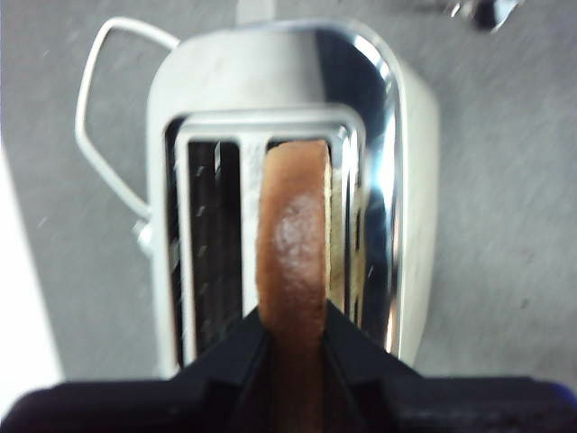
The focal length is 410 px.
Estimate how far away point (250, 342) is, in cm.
9.3
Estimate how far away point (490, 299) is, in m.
0.360
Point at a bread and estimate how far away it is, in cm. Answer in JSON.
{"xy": [293, 261], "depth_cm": 9.1}
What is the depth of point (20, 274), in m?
0.601
